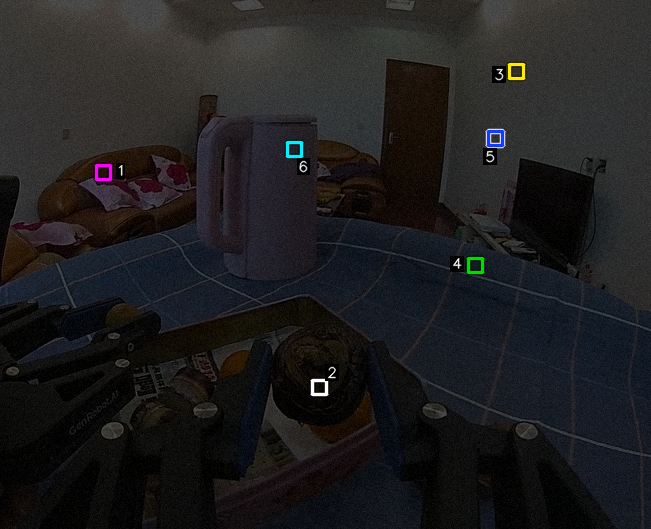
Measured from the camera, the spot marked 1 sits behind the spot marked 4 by 6 feet.
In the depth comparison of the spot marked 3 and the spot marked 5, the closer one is the spot marked 3.
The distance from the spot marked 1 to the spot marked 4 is 9 feet.
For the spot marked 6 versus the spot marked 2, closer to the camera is the spot marked 2.
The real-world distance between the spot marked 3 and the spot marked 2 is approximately 9 feet.
